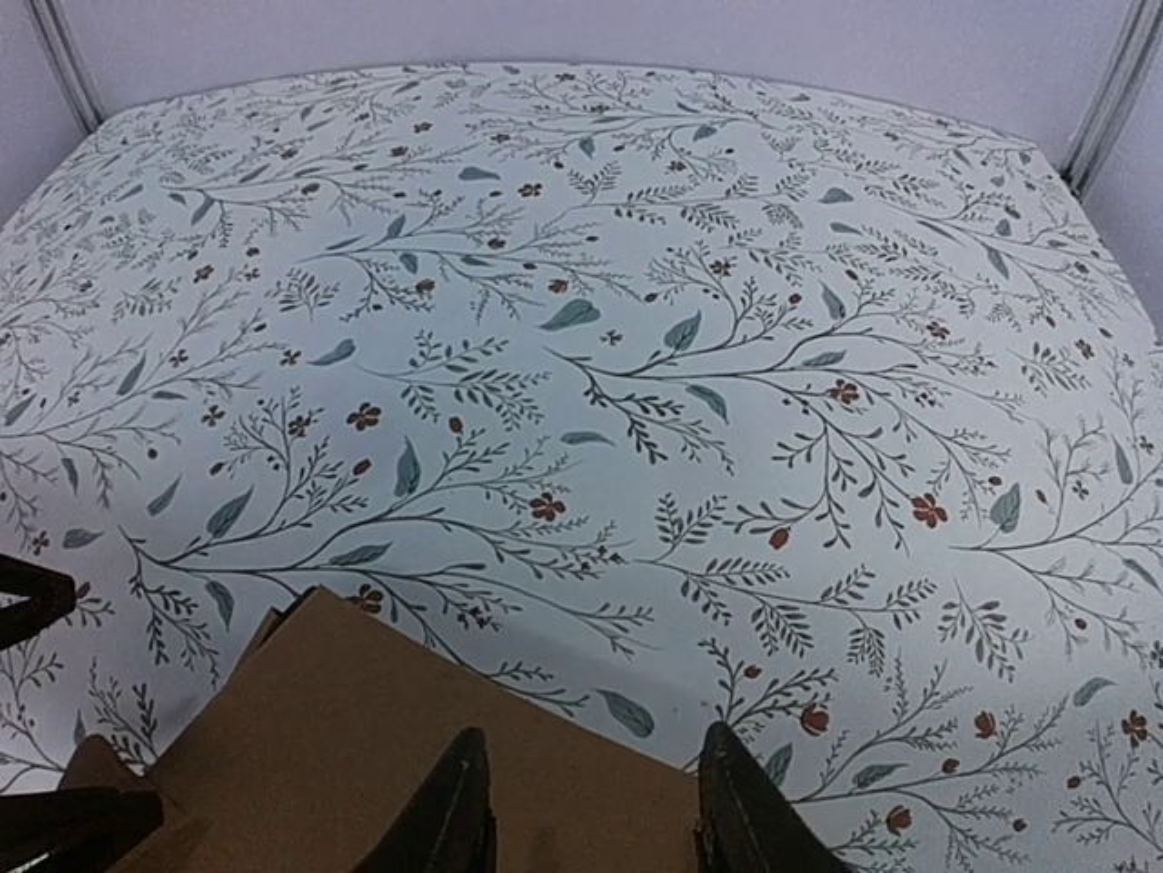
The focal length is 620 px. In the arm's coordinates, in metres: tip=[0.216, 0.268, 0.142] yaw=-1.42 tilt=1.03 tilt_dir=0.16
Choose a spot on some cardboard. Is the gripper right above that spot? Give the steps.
Cardboard: at (300, 762)
Where the gripper would land: (597, 773)
Offset right in the image ≈ -0.086 m
Offset up in the image ≈ -0.002 m
Image right, in the arm's axes = (cos(yaw), sin(yaw)) = (cos(-1.42), sin(-1.42)) = (0.150, -0.989)
Image up, in the arm's axes = (-sin(yaw), cos(yaw)) = (0.989, 0.150)
Move = offset right * image right + offset up * image up = -0.086 * (0.150, -0.989) + (-0.002) * (0.989, 0.150) = (-0.015, 0.085) m
New position = tip + move = (0.216, 0.268) + (-0.015, 0.085) = (0.201, 0.353) m
Distance to move = sqrt((-0.015)^2 + 0.085^2) = 0.086 m
Lined up (within 0.02 m)? 0.086 >= 0.02, so no
